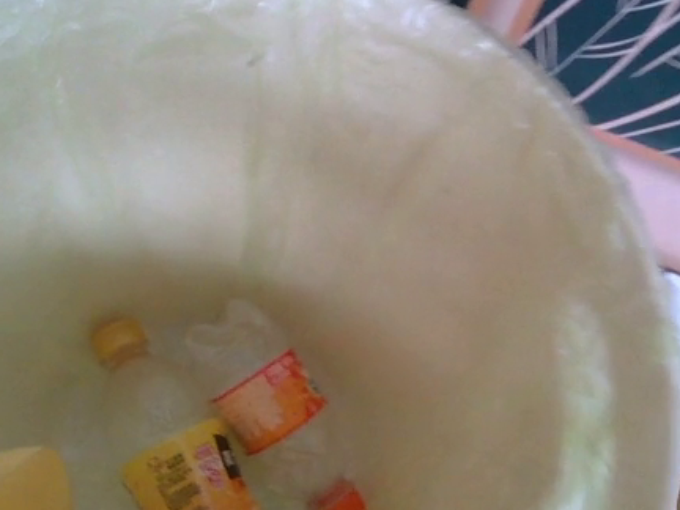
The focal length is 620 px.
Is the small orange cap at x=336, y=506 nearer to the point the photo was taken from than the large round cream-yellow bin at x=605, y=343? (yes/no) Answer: No.
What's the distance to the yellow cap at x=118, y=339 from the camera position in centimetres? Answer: About 38.6cm.
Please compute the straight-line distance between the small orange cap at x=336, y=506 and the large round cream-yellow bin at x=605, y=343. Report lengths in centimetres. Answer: About 25.2cm.
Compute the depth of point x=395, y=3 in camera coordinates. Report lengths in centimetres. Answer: About 20.2cm.
